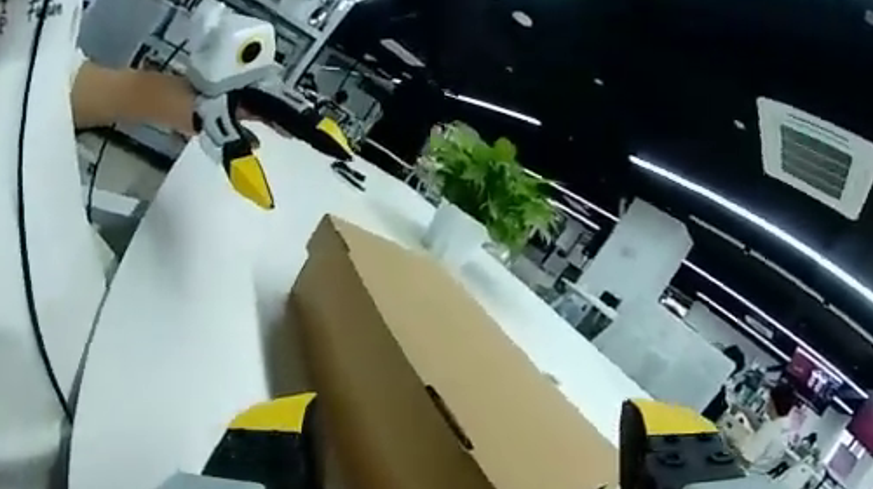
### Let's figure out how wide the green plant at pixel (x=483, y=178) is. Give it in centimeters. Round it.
About 18 cm, judging by the image.

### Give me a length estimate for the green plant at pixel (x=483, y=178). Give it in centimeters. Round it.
Maybe 39 cm.

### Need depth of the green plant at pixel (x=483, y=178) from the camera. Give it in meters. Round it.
Roughly 0.85 m.

